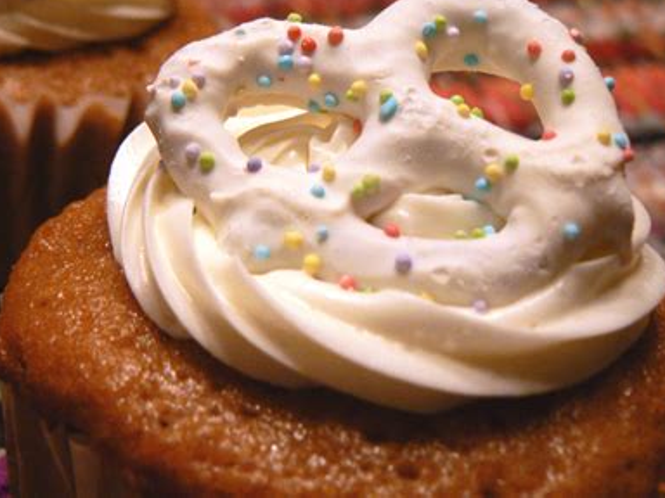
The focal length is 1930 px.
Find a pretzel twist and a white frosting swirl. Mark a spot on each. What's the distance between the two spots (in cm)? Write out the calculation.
Pretzel twist: pixel (404, 146), depth ≈ 18.8 cm
White frosting swirl: pixel (419, 201), depth ≈ 18.7 cm
Gap across the image ≈ 0.6 cm
Depth gap = 18.8 − 18.7 = 0.1 cm
Total distance = √(gap across the image² + depth gap²) = √(0.6² + 0.1²) = 0.6 cm
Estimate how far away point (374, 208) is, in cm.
18.7
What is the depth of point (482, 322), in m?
0.176
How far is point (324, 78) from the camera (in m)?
0.195
